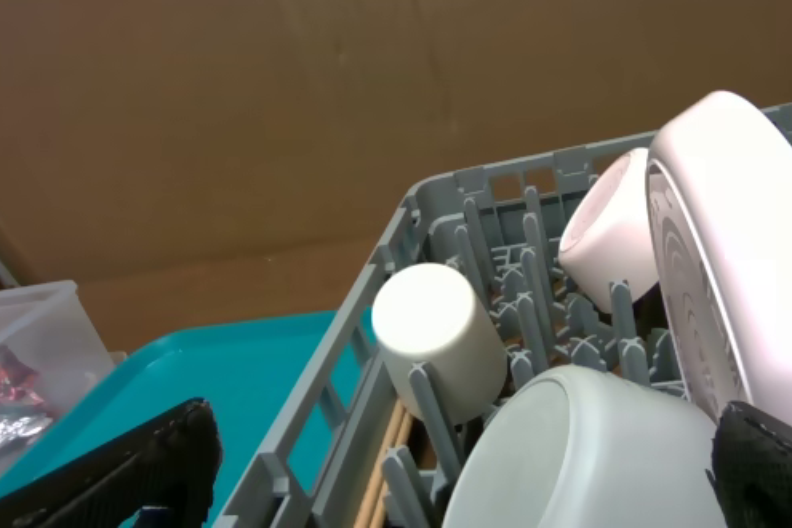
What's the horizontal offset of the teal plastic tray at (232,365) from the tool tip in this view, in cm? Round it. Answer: 22cm left
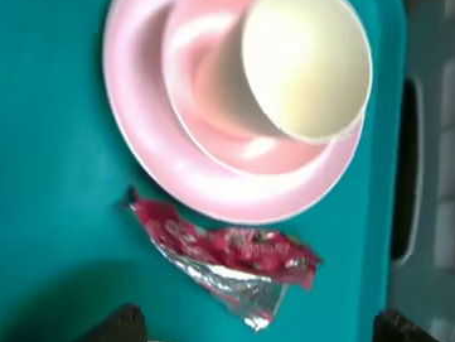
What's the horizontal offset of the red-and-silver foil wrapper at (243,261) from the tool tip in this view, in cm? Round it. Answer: 1cm left
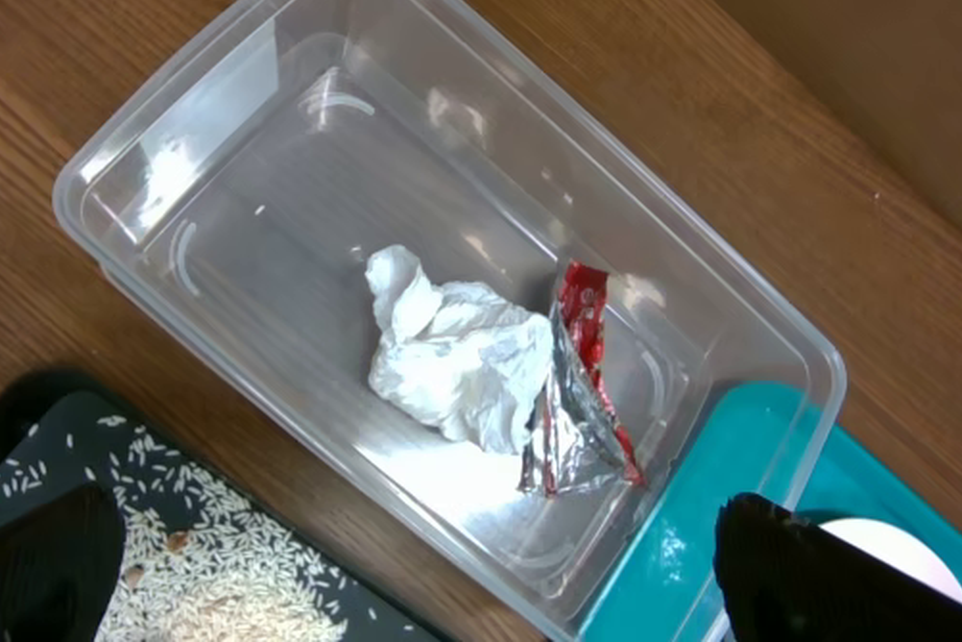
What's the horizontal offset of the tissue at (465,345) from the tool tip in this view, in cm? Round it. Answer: 2cm right
